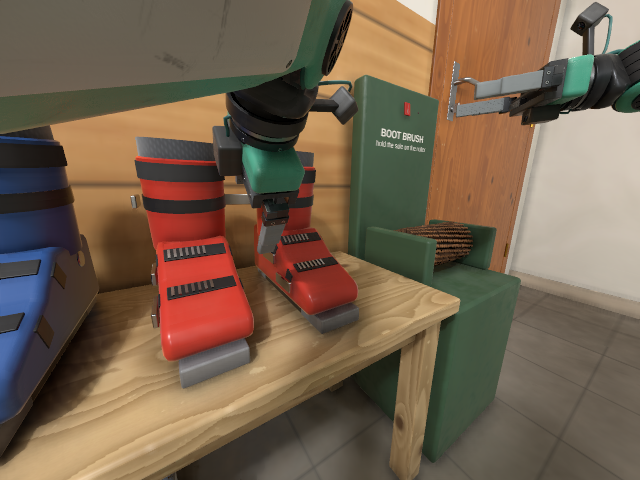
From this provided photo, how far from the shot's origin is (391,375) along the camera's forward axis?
64.4cm

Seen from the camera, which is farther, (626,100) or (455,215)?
(455,215)

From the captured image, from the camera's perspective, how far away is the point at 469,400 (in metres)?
0.608

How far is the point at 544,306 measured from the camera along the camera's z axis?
1.322 m

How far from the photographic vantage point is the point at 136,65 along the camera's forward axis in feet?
0.131

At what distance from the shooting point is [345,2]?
0.445 ft

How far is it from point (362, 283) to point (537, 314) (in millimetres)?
1342

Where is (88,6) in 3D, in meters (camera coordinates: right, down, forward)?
(-0.030, -0.030, 0.030)

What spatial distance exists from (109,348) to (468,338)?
25.57 inches

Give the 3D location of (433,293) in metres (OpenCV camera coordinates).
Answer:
(0.224, 0.105, 0.455)

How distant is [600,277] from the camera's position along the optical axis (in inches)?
51.22

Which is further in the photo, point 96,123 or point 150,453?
point 96,123

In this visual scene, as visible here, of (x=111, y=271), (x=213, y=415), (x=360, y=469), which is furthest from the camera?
(x=360, y=469)

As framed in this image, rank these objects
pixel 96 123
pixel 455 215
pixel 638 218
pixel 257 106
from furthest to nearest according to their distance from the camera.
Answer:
1. pixel 638 218
2. pixel 455 215
3. pixel 96 123
4. pixel 257 106

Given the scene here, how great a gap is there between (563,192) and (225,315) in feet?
6.440

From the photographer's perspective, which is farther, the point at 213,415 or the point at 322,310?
the point at 322,310

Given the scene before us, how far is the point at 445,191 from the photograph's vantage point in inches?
39.52

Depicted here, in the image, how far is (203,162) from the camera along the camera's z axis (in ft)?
1.056

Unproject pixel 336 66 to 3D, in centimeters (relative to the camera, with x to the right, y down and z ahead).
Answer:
(4.5, -46.9, 62.3)

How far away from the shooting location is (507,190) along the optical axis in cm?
134.2

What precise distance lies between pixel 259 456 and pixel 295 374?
0.524 m

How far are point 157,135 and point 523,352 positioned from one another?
1.429 metres

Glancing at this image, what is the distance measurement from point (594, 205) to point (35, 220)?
83.82 inches
